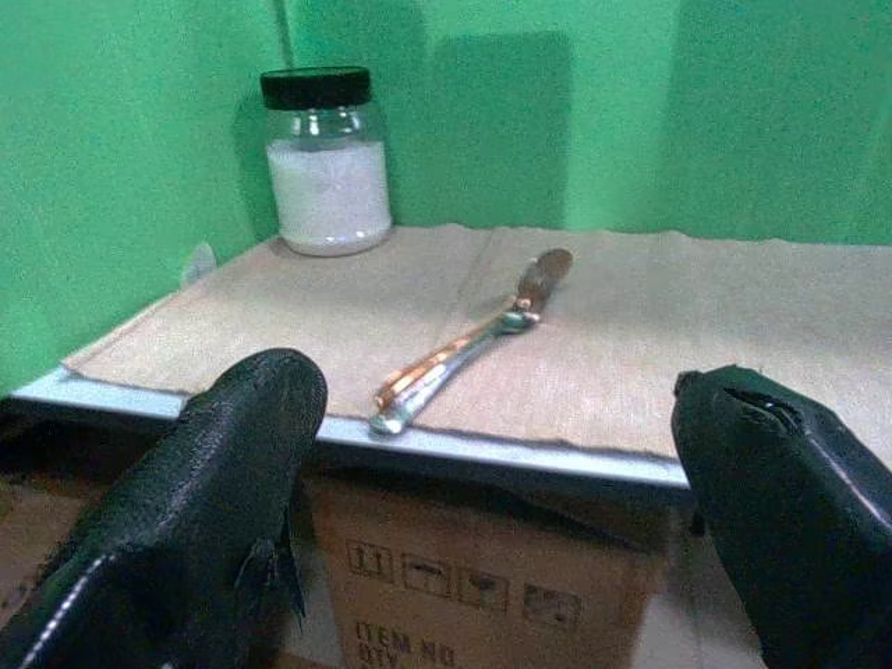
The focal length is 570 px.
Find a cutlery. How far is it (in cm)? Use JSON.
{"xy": [467, 343], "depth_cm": 36.5}
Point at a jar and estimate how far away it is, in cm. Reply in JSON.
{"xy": [329, 160], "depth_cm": 49.3}
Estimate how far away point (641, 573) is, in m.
0.472
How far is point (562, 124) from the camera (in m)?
0.513
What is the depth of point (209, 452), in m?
0.067
